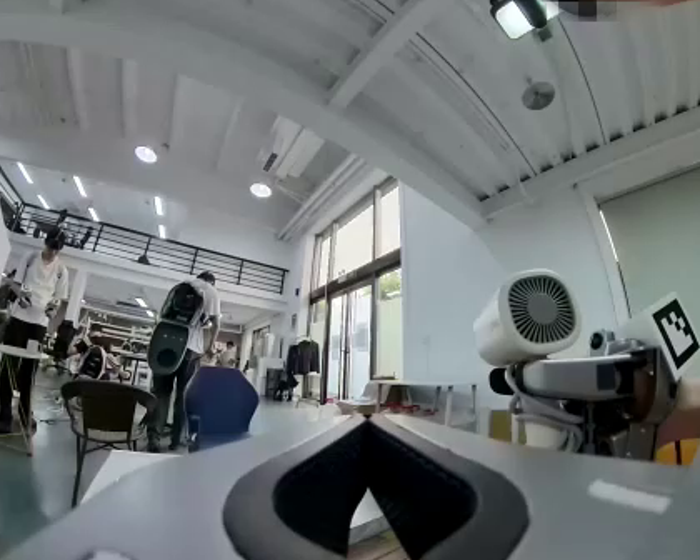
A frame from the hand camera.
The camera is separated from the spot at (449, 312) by 273 centimetres.
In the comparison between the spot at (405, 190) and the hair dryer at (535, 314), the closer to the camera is the hair dryer at (535, 314).
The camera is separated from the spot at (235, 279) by 643 centimetres.
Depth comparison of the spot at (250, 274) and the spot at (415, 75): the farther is the spot at (250, 274).
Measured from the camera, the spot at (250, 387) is 148 centimetres away.
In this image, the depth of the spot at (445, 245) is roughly 297 centimetres.
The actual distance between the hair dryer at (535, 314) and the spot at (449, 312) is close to 279 centimetres.
